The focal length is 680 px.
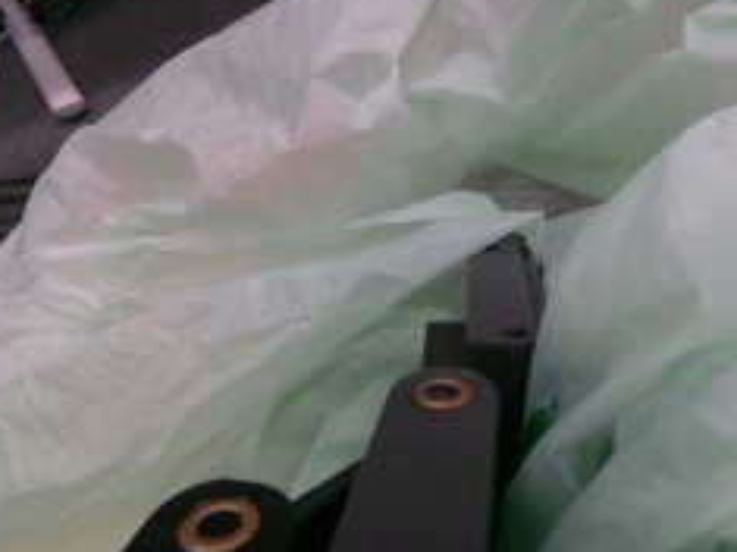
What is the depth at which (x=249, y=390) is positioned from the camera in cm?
13.4

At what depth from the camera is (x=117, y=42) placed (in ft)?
6.145

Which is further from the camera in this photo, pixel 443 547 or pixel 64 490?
pixel 64 490

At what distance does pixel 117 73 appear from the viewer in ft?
5.837

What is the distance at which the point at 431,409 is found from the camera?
7.3 centimetres

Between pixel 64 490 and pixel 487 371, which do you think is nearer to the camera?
pixel 487 371

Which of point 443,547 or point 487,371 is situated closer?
point 443,547

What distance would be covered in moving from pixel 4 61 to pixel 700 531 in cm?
209.8

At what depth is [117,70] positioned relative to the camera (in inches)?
70.31

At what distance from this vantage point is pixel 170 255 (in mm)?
177

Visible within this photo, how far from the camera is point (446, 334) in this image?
91 millimetres

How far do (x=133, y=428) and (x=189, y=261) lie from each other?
0.160 ft

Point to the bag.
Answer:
(685, 239)

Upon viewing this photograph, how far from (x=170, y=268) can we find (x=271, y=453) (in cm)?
6.0

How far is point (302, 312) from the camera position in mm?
135

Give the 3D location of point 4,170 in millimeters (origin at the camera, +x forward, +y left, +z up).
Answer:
(1576, 765, 227)

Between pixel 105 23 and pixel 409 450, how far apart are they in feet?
6.965

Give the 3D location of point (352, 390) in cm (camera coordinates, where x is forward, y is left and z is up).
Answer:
(13.9, 0.3, -2.3)
